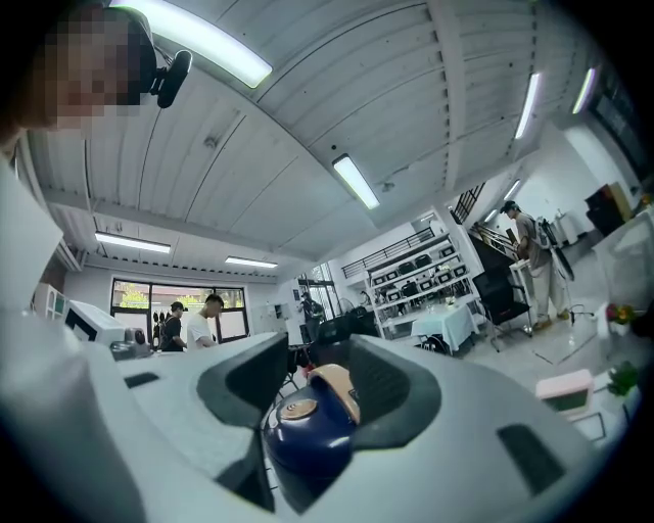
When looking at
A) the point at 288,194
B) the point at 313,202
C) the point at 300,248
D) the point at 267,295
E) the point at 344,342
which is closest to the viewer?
the point at 344,342

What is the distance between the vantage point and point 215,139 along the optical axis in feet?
3.599

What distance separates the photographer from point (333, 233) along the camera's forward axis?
138.70 inches

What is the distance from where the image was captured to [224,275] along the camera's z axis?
12.984 feet

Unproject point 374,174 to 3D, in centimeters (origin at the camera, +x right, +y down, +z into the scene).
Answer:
(85.9, -133.2, 210.0)

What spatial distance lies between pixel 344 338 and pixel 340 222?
2.540m

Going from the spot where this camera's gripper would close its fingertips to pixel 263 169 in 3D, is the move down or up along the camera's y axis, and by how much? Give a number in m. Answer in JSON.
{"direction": "up", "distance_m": 1.142}

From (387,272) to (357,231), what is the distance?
1289 mm

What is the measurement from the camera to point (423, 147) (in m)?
1.703

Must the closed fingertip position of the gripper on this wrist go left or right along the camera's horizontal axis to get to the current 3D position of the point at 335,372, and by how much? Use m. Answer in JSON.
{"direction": "right", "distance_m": 0.036}

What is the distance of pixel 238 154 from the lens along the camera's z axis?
1342 millimetres

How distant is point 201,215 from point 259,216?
0.880 m

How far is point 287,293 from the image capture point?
4935 mm

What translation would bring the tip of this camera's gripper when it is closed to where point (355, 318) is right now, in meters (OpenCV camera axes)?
(0.274, 0.361, 0.959)

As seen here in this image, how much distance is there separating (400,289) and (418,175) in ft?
7.182

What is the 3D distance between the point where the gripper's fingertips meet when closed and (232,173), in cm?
203.4

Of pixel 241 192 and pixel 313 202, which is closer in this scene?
pixel 241 192

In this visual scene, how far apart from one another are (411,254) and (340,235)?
5.483 ft

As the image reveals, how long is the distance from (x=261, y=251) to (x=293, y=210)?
1.231 metres

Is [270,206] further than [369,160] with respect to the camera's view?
Yes

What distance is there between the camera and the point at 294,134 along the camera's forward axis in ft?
4.355

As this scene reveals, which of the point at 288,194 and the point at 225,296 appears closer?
the point at 288,194

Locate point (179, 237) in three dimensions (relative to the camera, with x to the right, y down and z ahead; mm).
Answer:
(-2389, -409, 2113)

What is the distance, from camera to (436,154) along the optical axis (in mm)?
1835

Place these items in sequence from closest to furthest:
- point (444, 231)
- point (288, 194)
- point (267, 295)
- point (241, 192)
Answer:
point (241, 192) → point (288, 194) → point (444, 231) → point (267, 295)

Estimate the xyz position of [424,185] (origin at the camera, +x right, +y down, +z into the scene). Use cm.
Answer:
(211.3, -150.9, 253.4)

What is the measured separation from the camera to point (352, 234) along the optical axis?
3.798m
